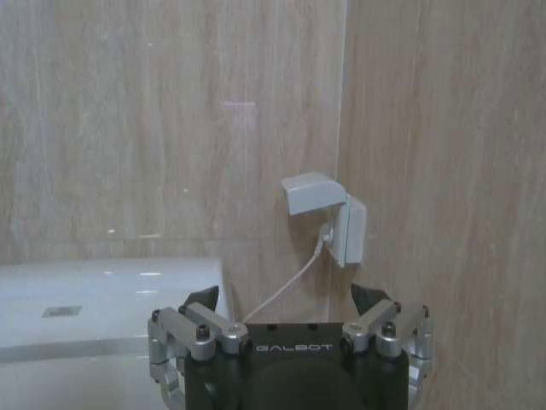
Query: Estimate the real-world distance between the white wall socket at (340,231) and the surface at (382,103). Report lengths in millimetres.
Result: 187
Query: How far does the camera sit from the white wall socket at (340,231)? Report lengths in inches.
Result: 21.1
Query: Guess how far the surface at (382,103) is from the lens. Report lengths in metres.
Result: 0.475
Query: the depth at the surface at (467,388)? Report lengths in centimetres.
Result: 31.1
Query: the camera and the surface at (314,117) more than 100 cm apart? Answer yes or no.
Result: No.
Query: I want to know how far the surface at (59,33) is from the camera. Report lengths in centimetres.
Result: 51.6
